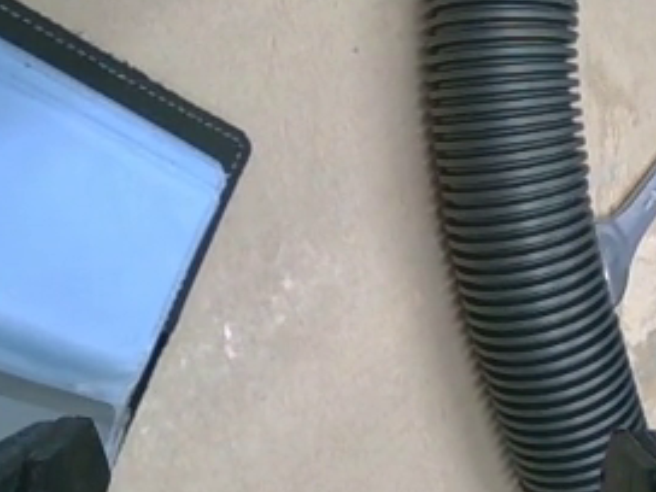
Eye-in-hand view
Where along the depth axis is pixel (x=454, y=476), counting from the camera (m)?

approximately 0.35m

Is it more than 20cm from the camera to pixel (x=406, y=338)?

yes

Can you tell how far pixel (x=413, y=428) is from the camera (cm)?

approximately 34cm

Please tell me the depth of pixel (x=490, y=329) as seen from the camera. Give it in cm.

approximately 32cm

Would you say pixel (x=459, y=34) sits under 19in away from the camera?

yes

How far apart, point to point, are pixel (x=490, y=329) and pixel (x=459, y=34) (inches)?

approximately 4in

